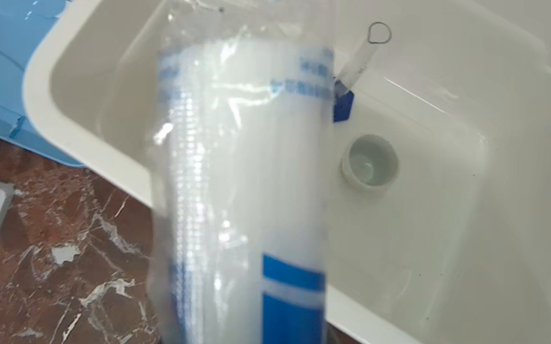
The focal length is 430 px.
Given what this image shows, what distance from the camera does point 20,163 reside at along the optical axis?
0.356 metres

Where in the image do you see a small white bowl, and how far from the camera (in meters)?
[370, 163], 0.389 meters

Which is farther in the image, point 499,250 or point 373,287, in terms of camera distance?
point 373,287

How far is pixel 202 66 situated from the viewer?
0.236 feet

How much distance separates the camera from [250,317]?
74 mm

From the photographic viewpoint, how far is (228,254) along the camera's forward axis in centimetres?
7.4

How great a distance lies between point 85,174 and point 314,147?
1.088ft

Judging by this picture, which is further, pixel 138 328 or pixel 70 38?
pixel 138 328

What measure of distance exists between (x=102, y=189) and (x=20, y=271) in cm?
8.3

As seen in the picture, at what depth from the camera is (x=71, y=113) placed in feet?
0.720

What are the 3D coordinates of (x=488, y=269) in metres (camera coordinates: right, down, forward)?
(0.153, 0.062, 0.344)

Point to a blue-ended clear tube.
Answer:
(349, 76)

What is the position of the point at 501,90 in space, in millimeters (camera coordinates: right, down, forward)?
(180, -64, 359)

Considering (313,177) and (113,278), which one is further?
(113,278)

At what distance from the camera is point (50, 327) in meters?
0.341

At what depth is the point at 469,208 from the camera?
400 millimetres

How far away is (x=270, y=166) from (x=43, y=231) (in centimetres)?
33.8

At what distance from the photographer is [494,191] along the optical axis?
0.382 m
